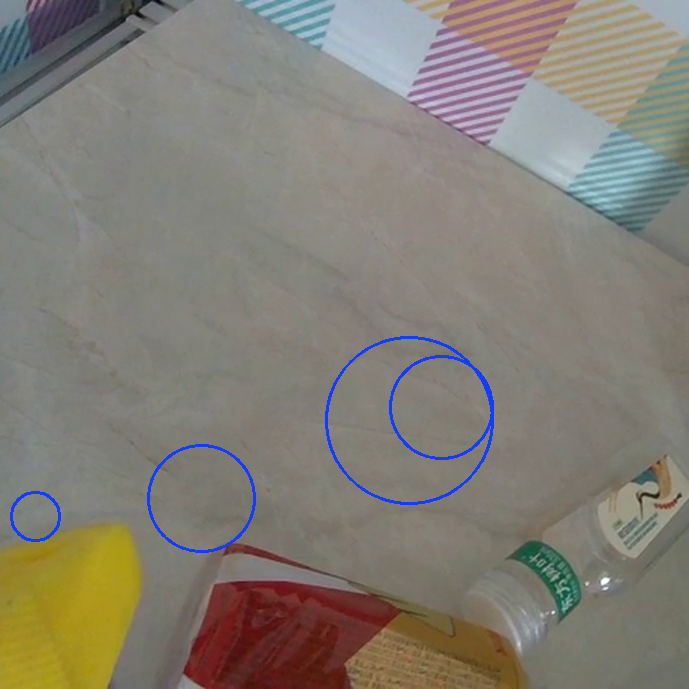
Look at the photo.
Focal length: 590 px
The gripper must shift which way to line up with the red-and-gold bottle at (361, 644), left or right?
Left
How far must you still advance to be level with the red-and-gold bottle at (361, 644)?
Around 8.1 centimetres
